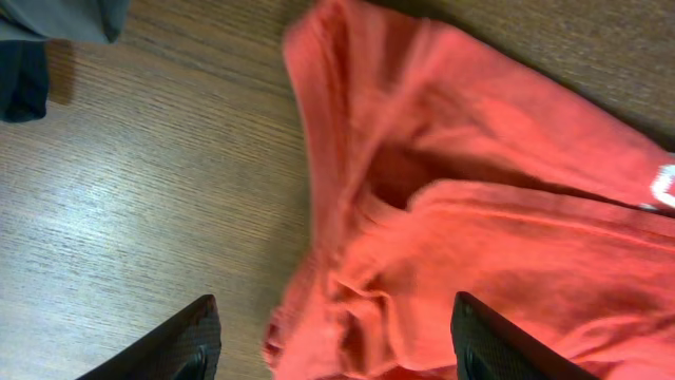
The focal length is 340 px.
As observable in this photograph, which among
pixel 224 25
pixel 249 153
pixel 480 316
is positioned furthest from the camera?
pixel 249 153

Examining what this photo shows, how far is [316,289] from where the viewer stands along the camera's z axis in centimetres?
19.4

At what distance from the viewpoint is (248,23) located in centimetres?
14.7

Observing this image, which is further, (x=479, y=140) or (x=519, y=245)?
(x=519, y=245)

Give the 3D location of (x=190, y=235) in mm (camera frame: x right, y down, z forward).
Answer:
(-84, 26, 193)

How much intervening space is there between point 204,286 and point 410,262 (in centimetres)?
12.5

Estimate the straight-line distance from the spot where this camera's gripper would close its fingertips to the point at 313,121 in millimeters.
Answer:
92

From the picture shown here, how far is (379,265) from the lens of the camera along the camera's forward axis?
0.616 ft

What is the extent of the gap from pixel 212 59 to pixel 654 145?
210 millimetres

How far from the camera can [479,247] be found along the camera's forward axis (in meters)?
0.182

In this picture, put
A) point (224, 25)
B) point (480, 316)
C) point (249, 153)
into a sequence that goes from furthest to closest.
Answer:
point (249, 153) > point (224, 25) > point (480, 316)

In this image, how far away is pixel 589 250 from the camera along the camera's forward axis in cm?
18.1

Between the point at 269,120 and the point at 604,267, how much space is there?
0.636 ft

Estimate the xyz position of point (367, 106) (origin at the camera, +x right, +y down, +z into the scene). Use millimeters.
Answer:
(13, -38, 154)

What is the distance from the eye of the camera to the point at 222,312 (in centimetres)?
21.7

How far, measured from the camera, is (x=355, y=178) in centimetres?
16.6

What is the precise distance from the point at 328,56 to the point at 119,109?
0.341 ft

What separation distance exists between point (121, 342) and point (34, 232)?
9.1 cm

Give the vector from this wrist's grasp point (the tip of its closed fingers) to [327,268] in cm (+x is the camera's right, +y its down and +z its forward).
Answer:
(-0.5, 0.9, 9.2)

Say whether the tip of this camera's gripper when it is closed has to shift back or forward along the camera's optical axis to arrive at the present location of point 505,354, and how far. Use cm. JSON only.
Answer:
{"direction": "back", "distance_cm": 2.8}

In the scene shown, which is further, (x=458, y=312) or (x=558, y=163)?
(x=558, y=163)

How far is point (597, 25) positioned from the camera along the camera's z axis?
144 mm

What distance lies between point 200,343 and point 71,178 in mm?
151

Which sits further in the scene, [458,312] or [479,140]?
[479,140]

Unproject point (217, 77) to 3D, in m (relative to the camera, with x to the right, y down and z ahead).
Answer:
(-0.056, -0.052, 0.156)

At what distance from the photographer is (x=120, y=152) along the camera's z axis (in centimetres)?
17.2

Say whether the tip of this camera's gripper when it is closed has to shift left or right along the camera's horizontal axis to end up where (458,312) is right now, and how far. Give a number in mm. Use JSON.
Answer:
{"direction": "right", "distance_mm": 33}
